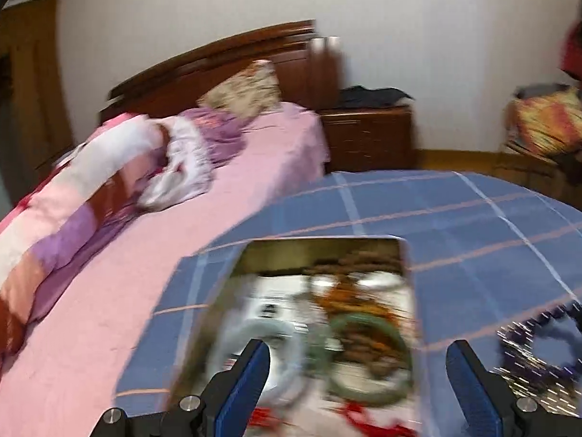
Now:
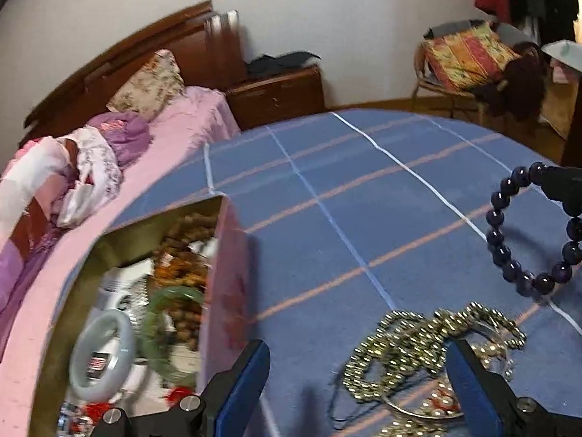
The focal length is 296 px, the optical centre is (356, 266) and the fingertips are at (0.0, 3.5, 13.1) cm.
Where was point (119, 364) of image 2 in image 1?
[291, 373]
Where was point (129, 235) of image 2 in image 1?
[284, 248]
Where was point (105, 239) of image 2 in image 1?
[254, 245]
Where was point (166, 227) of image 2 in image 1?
[337, 254]
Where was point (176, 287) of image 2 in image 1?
[363, 315]
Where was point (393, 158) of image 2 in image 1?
[516, 231]
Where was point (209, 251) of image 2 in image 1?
[370, 284]
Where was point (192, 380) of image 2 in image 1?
[371, 397]
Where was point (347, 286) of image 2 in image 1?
[493, 336]
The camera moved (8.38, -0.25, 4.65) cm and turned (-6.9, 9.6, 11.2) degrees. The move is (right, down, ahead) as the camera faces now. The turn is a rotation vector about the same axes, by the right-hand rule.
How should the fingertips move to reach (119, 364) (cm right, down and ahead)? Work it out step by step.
In image 1: (291, 373)
Lens distortion: too large to triangulate
Depth by eye ≈ 12.9 cm
Right of the camera ≈ -14.3 cm
Down from the camera ≈ 5.9 cm
From the fingertips = (right, down, depth) - fingertips = (-14.3, 5.9, 12.9) - (0.0, 3.5, 13.1) = (-14.3, 2.4, -0.2) cm
Would closing now pinch that exact spot? no
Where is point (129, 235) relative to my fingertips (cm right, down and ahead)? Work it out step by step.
In image 1: (284, 248)
Lens distortion: too large to triangulate
Depth by eye ≈ 20.1 cm
Right of the camera ≈ -19.7 cm
Down from the camera ≈ -2.8 cm
From the fingertips = (right, down, depth) - fingertips = (-19.7, -2.8, 20.1) - (0.0, 3.5, 13.1) = (-19.7, -6.3, 7.0) cm
Would closing now pinch that exact spot? no
